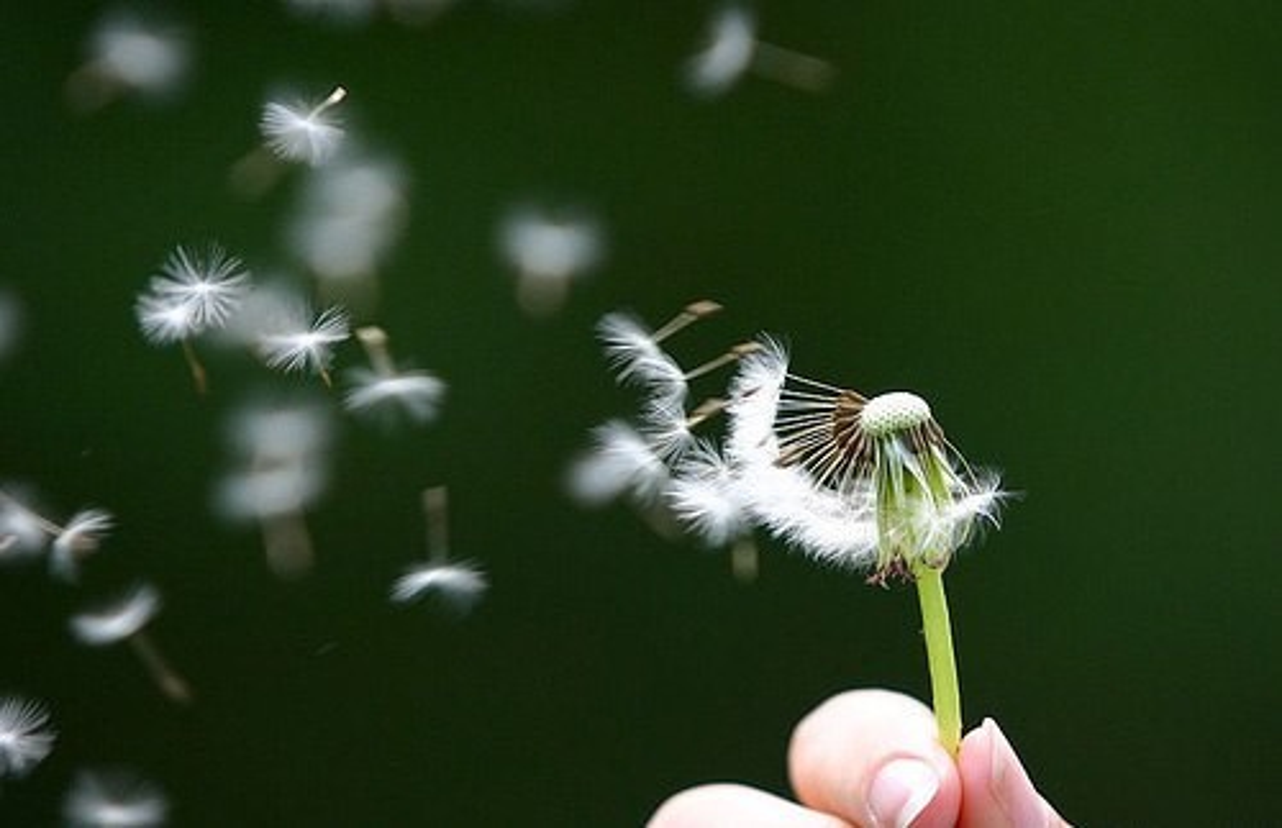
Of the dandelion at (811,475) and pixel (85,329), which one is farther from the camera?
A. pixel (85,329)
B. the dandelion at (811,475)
A
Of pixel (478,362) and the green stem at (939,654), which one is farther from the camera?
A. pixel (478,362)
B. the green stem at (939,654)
A
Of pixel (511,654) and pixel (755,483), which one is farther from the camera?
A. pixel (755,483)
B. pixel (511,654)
B
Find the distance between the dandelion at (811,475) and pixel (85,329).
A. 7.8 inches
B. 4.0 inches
A
